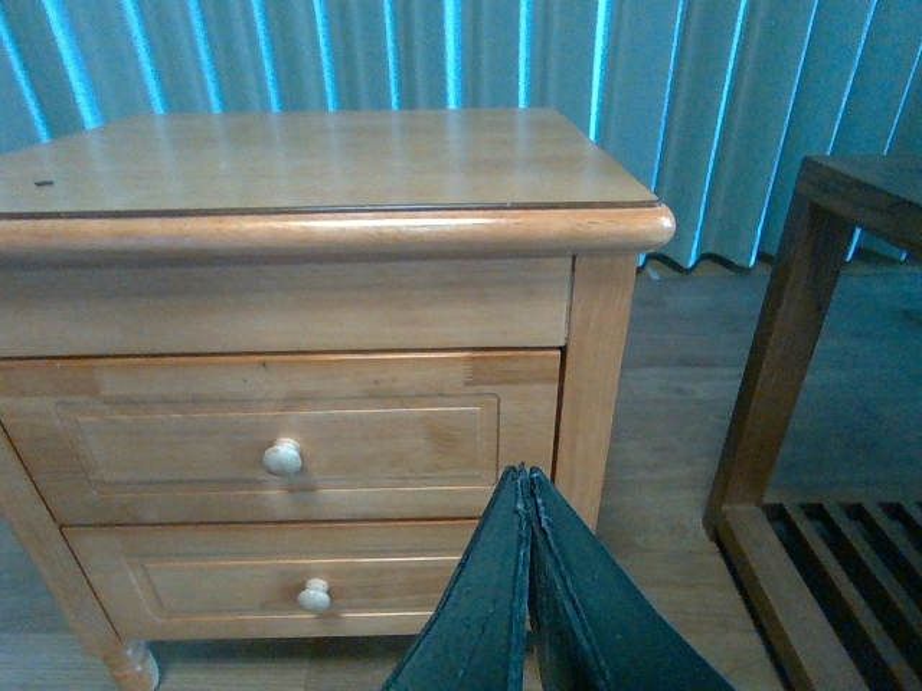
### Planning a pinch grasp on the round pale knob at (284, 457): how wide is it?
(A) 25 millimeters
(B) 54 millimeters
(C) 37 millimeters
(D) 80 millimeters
A

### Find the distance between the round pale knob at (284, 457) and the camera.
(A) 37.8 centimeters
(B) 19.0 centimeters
A

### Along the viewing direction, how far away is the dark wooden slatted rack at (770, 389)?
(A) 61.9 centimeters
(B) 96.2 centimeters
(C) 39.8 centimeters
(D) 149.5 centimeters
A

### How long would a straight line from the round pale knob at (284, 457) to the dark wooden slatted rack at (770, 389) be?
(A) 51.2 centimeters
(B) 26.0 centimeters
A

